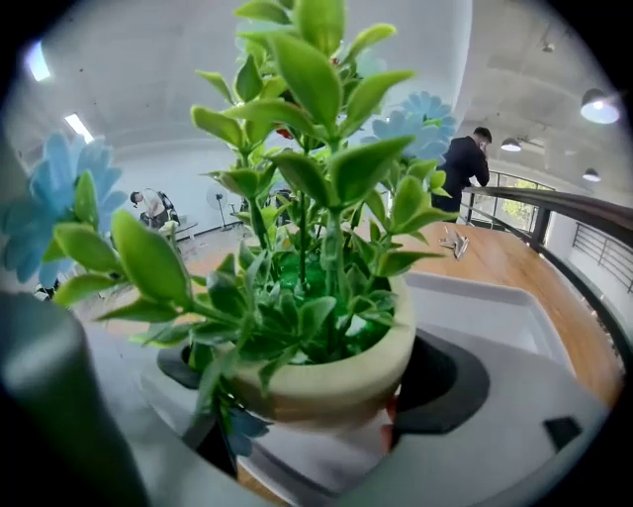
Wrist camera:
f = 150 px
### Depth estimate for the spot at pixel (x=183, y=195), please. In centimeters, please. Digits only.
350.0

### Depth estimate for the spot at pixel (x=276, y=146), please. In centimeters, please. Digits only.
358.7

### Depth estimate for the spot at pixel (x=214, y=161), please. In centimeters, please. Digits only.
394.5

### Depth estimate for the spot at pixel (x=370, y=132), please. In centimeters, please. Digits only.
218.9

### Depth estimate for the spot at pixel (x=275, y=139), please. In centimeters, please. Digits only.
350.2

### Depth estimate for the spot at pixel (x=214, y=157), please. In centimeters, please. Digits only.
390.8

